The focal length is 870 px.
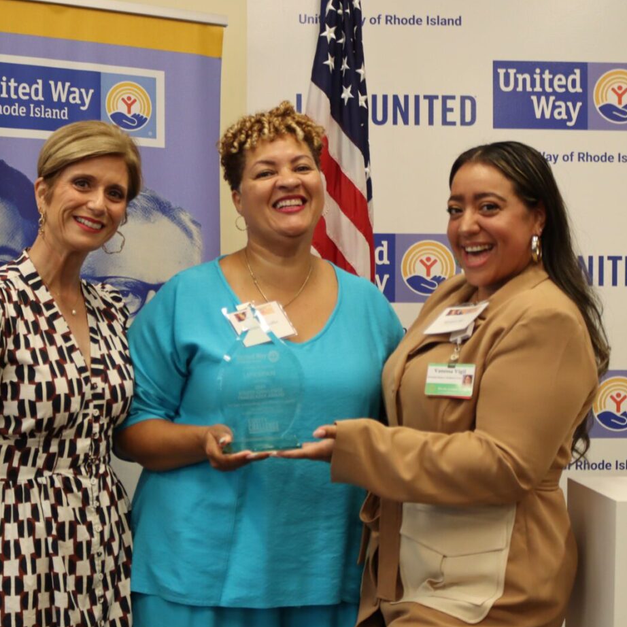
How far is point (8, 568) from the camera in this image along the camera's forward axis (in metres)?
1.79

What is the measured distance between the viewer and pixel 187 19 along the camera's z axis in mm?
2684

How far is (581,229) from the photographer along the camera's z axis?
348 centimetres

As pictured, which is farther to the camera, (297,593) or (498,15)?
(498,15)

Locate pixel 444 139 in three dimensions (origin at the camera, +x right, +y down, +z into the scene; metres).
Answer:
(0.51, -0.68, 3.43)

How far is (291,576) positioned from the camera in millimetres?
1925

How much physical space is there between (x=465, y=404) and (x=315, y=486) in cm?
44

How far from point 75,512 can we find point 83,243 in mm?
600

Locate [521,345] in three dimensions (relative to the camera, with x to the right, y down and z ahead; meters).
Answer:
(0.39, 0.06, 1.65)

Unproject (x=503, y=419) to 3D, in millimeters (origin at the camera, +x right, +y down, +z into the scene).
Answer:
(358, 200, 1644)

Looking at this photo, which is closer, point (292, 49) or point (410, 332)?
point (410, 332)

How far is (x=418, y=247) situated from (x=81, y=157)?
1785mm

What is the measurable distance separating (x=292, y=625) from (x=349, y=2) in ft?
7.12

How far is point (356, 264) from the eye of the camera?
3.03 metres

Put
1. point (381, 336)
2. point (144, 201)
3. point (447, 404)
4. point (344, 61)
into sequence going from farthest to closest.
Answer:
point (344, 61) > point (144, 201) > point (381, 336) > point (447, 404)

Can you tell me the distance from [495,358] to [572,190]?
1.98 m

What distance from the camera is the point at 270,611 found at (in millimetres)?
1934

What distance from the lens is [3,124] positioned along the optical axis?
8.02ft

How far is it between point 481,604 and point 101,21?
195 cm

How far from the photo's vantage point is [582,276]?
1.85 m

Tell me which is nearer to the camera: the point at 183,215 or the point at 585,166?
the point at 183,215

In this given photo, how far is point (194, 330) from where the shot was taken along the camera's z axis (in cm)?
199

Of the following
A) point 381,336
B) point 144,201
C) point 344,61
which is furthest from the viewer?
point 344,61
